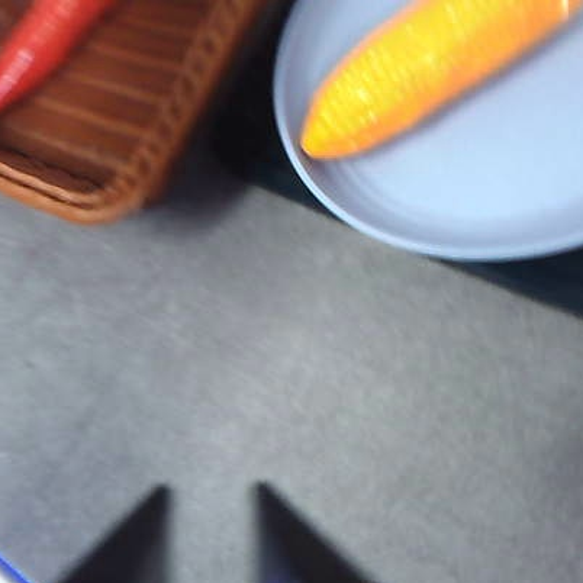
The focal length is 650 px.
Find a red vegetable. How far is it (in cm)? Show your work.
Pixel: (31, 60)
Edges: (16, 26), (58, 65)
Span in the image = sqrt((58 - 16)^2 + (65 - 26)^2) = 57 px
True span ≈ 3.1 cm
Depth = focal length * true span / span in the image = 650 * 3.1 / 57 = 35.4 cm
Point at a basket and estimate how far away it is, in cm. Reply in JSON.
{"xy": [97, 138], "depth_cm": 36.7}
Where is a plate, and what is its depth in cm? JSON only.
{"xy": [517, 174], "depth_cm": 28.3}
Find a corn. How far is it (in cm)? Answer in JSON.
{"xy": [429, 65], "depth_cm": 27.3}
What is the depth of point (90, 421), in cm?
34.0
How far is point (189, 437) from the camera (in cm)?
31.6
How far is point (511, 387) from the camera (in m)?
0.27
